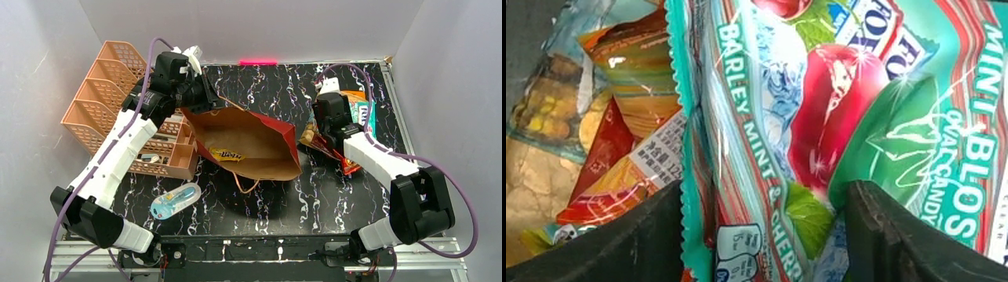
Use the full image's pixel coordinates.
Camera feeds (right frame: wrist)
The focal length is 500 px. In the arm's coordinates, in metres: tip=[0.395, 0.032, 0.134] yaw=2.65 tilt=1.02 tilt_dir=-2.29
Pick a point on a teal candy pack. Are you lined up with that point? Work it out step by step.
Teal candy pack: at (897, 117)
Where the gripper would land, going straight down: (769, 189)
Error right in the image ≈ 0.031 m
Error up in the image ≈ 0.020 m
Image right, in the arm's axes = (cos(yaw), sin(yaw)) = (cos(2.65), sin(2.65)) = (-0.882, 0.472)
Image up, in the arm's axes = (-sin(yaw), cos(yaw)) = (-0.472, -0.882)
Move = error right * image right + error up * image up = 0.031 * (-0.882, 0.472) + 0.020 * (-0.472, -0.882) = (-0.037, -0.003) m
New position = tip + move = (0.395, 0.032) + (-0.037, -0.003) = (0.358, 0.029) m
Distance to move = sqrt((-0.037)^2 + (-0.003)^2) = 0.037 m
Lined up (within 0.02 m)? 0.037 >= 0.02, so no
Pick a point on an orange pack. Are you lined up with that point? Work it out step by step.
Orange pack: at (654, 97)
Where the gripper would land, going straight down: (769, 189)
Error right in the image ≈ -0.029 m
Error up in the image ≈ 0.033 m
Image right, in the arm's axes = (cos(yaw), sin(yaw)) = (cos(2.65), sin(2.65)) = (-0.882, 0.472)
Image up, in the arm's axes = (-sin(yaw), cos(yaw)) = (-0.472, -0.882)
Move = error right * image right + error up * image up = -0.029 * (-0.882, 0.472) + 0.033 * (-0.472, -0.882) = (0.010, -0.043) m
New position = tip + move = (0.395, 0.032) + (0.010, -0.043) = (0.405, -0.011) m
Distance to move = sqrt(0.010^2 + (-0.043)^2) = 0.044 m
Lined up (within 0.02 m)? 0.044 >= 0.02, so no
